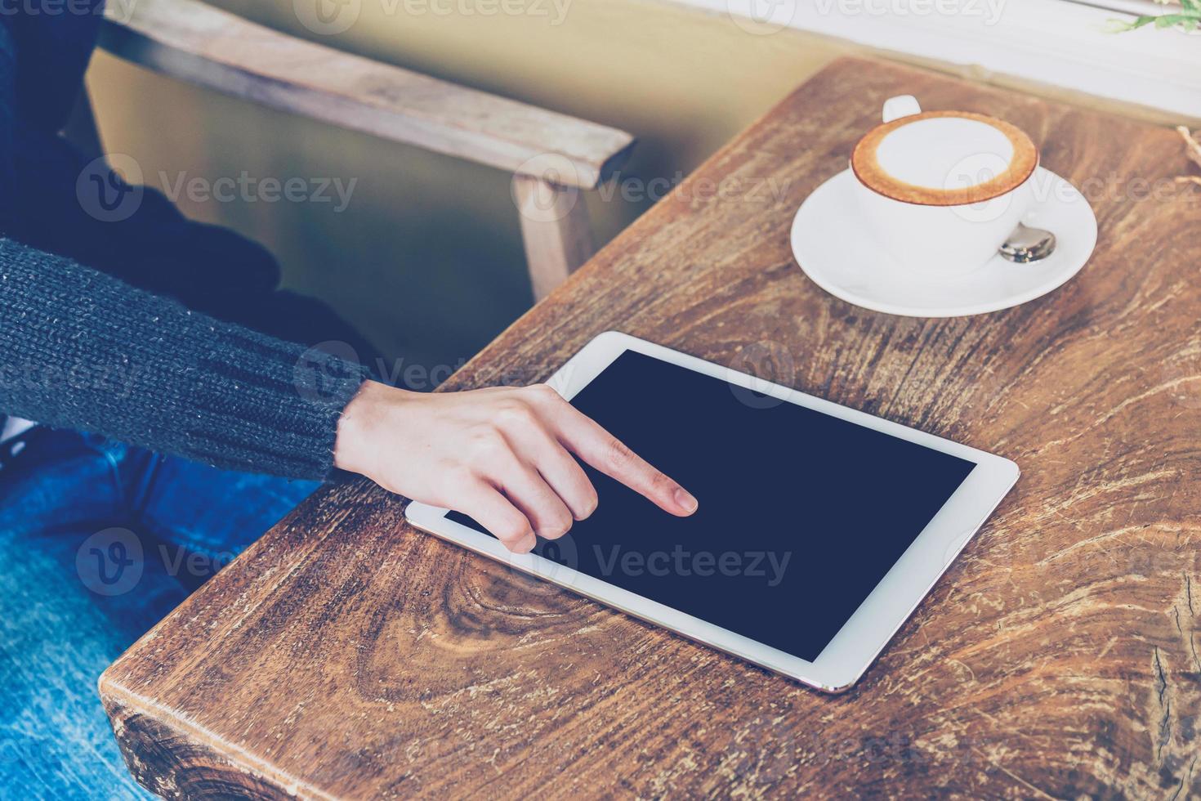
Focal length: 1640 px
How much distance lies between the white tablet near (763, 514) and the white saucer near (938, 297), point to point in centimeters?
About 17.3 centimeters
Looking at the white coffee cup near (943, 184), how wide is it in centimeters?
About 8.8 centimeters
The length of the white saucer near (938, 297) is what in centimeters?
About 15.1 centimeters
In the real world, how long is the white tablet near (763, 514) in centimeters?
About 24.4 centimeters
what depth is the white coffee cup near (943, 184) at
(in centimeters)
About 80.0 centimeters
